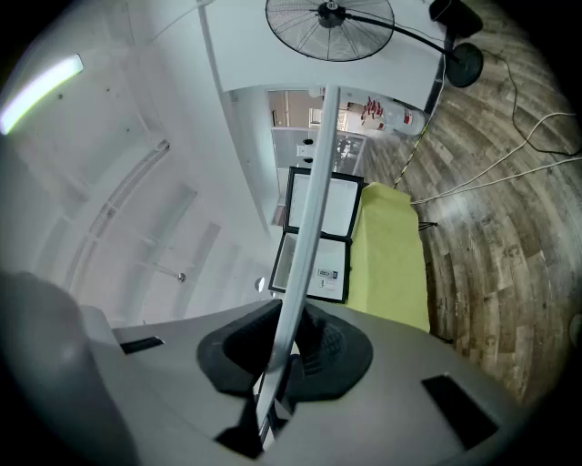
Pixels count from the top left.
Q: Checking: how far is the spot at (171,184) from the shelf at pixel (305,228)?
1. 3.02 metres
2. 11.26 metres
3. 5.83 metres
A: 1
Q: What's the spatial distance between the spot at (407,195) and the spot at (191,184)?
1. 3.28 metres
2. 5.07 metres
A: 1
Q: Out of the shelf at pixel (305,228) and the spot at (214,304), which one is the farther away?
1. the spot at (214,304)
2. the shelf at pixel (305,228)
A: 1
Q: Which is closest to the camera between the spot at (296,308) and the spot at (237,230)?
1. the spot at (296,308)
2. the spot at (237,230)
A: 1
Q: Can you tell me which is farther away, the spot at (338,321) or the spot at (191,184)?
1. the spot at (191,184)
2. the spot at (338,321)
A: 1
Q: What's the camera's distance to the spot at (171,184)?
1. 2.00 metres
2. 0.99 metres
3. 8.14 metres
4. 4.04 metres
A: 1
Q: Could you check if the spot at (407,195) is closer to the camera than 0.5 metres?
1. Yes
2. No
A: 2
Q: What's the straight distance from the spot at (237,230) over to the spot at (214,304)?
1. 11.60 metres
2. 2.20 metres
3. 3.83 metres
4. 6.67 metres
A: 2
